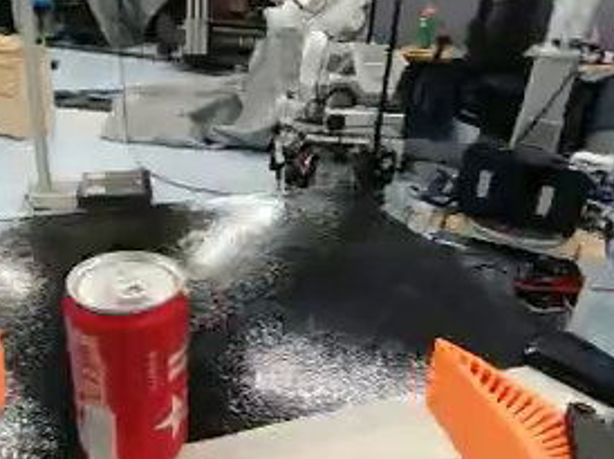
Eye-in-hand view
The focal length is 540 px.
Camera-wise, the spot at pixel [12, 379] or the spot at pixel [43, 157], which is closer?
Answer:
It's the spot at pixel [12, 379].
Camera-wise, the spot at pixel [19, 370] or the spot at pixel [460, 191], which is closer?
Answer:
It's the spot at pixel [19, 370].
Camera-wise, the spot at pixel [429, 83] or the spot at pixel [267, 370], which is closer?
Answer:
It's the spot at pixel [267, 370].
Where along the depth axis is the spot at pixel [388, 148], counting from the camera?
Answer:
Roughly 2.45 metres.
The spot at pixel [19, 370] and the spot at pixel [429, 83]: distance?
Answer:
Somewhere around 2.90 metres.
